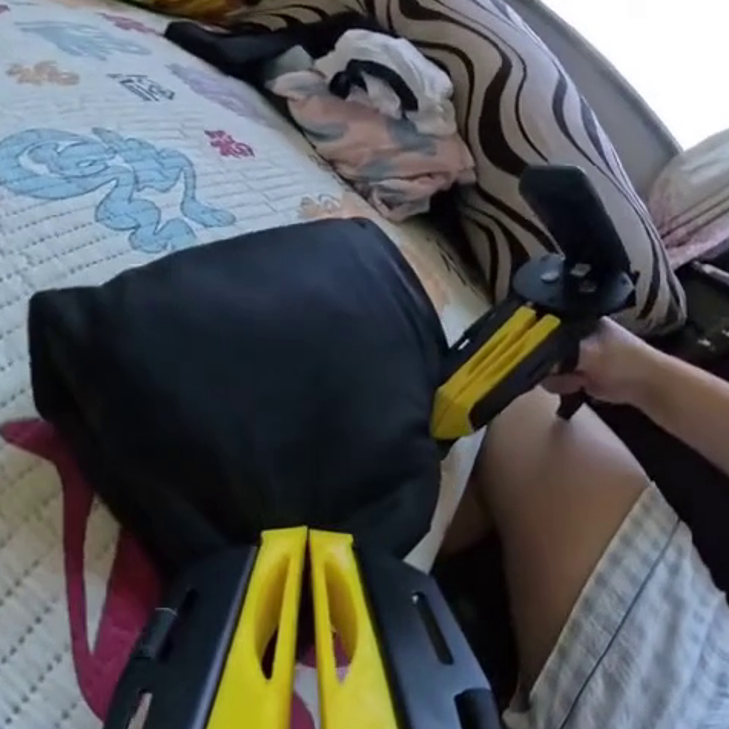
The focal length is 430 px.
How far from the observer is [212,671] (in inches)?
2.39

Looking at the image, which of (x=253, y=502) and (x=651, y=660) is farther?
(x=651, y=660)

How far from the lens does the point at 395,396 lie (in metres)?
0.214

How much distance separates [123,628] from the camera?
11.8 cm

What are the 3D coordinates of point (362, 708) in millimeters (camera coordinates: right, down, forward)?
(1, 57, 57)

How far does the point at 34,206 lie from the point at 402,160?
489 millimetres

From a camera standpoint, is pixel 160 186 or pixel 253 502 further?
pixel 160 186

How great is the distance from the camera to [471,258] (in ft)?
2.411

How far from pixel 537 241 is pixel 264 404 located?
547 millimetres

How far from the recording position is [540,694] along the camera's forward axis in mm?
252

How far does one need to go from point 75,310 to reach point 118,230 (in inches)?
4.62

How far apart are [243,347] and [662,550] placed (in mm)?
363

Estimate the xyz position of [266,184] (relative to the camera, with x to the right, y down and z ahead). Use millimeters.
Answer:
(-85, -174, 402)

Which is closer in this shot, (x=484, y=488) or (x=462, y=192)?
(x=484, y=488)

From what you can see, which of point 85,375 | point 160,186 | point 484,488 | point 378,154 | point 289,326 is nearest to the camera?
point 85,375

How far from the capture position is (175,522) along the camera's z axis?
0.442ft

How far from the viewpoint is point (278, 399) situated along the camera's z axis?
169 mm

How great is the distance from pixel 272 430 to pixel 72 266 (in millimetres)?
146

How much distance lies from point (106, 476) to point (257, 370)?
7.1 centimetres

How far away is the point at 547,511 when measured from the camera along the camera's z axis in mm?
386

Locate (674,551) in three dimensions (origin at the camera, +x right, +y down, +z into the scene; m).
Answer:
(0.273, 0.132, 0.299)

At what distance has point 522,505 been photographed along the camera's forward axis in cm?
40.8

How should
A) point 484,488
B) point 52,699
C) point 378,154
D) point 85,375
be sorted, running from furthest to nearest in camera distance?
point 378,154, point 484,488, point 85,375, point 52,699
